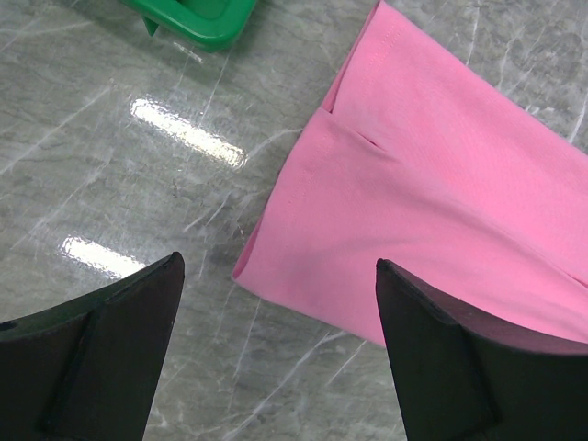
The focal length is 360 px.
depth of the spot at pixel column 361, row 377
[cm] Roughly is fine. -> 29
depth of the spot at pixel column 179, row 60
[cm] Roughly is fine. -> 23
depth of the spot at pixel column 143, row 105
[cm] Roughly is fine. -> 23
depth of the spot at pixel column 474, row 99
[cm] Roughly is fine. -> 28
